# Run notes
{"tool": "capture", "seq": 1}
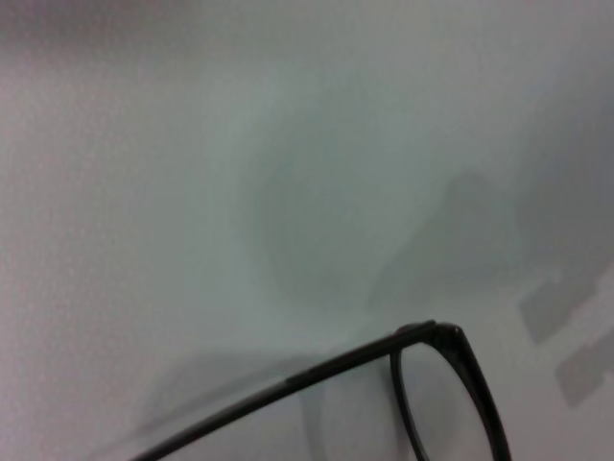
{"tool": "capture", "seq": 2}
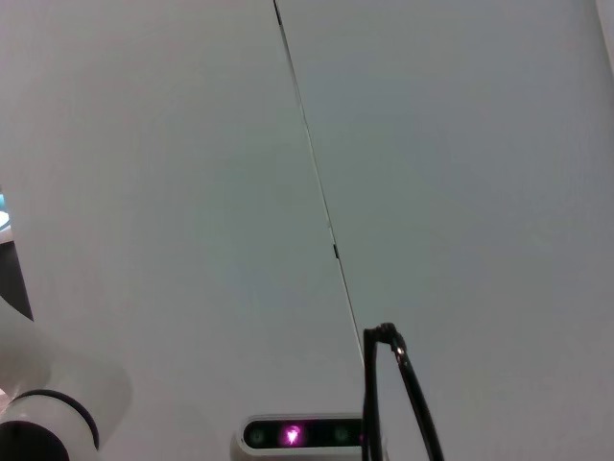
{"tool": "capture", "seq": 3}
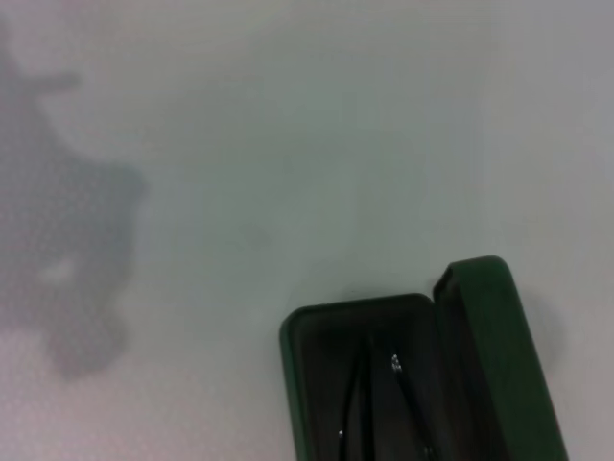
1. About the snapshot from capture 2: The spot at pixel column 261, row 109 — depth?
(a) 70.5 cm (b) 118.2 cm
(a) 70.5 cm
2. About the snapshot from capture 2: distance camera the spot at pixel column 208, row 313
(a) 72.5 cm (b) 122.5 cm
(a) 72.5 cm
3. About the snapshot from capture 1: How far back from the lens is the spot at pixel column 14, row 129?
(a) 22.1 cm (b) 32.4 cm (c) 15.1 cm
(c) 15.1 cm
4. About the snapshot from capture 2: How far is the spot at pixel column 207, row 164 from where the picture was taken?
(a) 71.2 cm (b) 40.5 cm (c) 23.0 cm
(a) 71.2 cm
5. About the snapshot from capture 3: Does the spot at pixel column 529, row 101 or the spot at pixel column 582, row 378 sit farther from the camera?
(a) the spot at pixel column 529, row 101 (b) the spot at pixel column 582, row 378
(a) the spot at pixel column 529, row 101
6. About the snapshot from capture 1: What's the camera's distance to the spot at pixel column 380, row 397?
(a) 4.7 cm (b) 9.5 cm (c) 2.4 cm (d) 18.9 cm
(d) 18.9 cm
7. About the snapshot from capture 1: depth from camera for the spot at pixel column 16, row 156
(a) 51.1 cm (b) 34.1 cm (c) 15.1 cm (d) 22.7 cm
(c) 15.1 cm
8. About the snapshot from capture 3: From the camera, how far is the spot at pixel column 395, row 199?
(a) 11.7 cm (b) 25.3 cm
(b) 25.3 cm
